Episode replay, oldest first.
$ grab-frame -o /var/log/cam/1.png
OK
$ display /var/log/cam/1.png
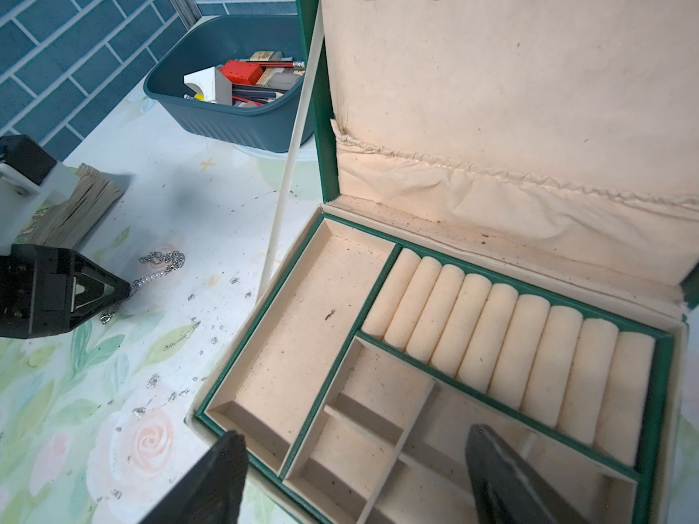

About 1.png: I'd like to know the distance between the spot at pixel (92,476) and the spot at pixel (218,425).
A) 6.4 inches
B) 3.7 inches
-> A) 6.4 inches
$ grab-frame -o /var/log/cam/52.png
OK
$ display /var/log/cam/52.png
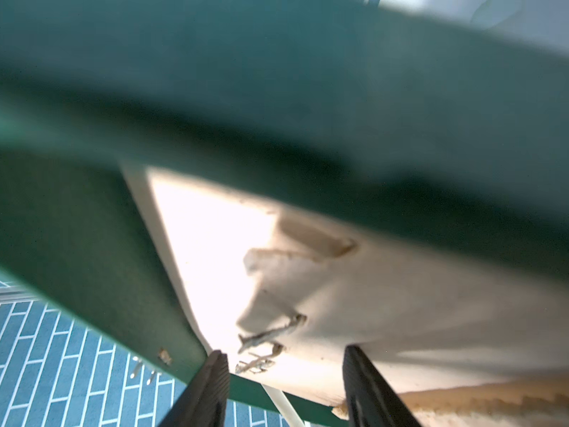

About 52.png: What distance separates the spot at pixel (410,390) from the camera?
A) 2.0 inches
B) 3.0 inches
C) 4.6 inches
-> C) 4.6 inches
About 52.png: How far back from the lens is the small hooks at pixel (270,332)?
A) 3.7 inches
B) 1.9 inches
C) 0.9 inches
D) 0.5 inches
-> A) 3.7 inches
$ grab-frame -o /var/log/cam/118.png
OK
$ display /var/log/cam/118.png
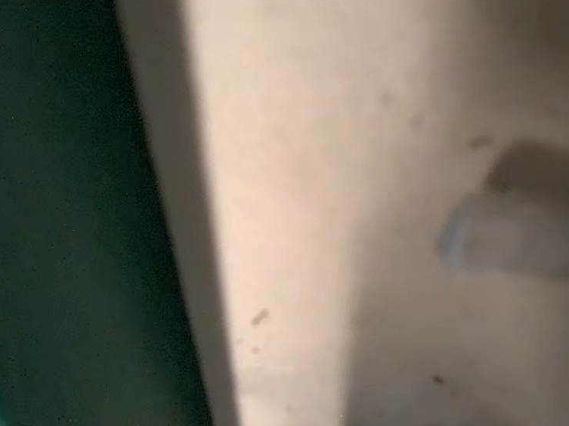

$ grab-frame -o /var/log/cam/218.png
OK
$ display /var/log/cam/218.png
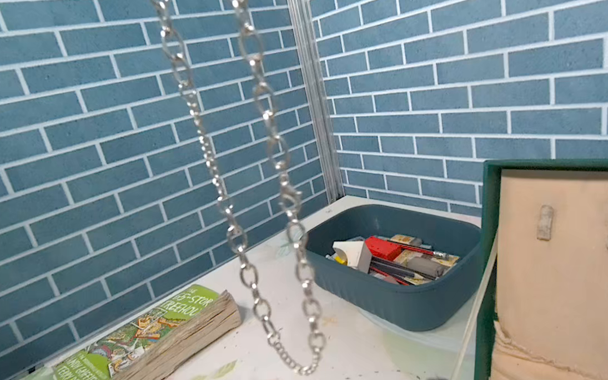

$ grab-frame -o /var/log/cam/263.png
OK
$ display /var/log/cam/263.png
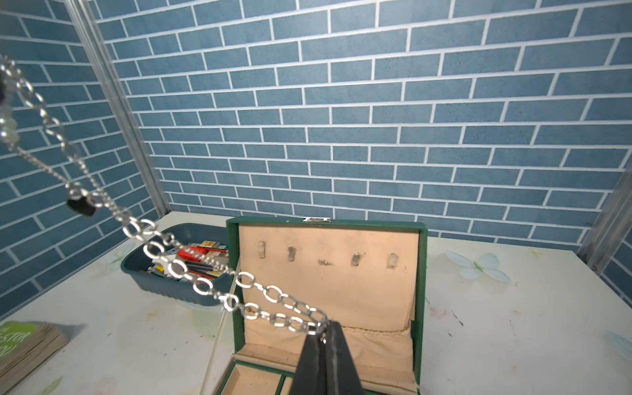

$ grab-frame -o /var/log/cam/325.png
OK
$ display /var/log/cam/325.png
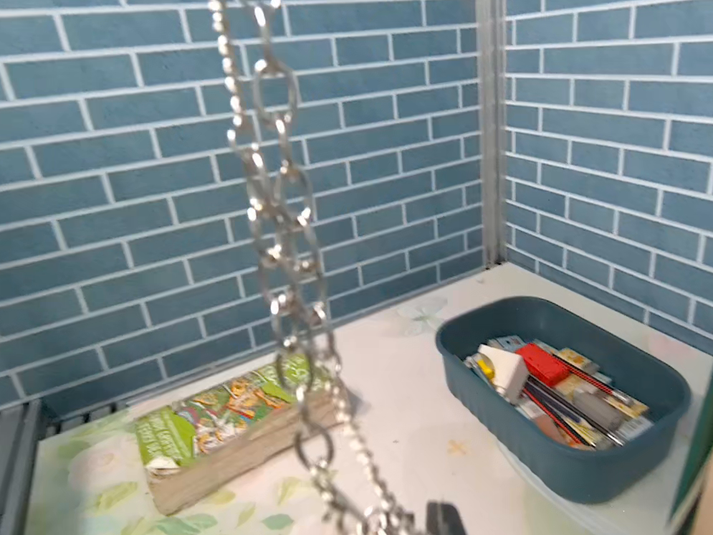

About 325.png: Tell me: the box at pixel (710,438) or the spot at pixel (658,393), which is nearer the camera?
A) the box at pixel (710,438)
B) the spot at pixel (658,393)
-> A) the box at pixel (710,438)
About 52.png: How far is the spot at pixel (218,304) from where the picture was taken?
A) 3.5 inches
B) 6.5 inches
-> A) 3.5 inches
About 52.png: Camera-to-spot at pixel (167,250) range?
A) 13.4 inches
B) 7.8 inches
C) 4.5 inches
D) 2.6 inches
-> D) 2.6 inches
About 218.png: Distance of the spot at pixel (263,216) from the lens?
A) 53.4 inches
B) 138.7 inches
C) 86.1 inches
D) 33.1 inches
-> D) 33.1 inches
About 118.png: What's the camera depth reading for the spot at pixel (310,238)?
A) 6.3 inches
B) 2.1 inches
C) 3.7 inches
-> B) 2.1 inches
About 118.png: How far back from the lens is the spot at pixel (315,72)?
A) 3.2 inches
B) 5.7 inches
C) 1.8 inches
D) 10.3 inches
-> C) 1.8 inches
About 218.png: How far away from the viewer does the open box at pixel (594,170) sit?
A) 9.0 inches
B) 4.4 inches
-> A) 9.0 inches
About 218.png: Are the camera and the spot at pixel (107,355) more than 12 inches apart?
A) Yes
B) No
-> A) Yes
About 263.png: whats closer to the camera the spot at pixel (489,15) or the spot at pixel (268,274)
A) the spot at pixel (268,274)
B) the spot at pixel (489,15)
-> A) the spot at pixel (268,274)
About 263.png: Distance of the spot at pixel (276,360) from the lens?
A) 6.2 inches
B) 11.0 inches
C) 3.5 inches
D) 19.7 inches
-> B) 11.0 inches
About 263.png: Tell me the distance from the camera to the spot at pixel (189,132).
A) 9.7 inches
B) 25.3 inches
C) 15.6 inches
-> B) 25.3 inches
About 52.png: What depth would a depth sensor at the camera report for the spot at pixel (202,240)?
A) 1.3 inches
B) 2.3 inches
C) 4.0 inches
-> B) 2.3 inches
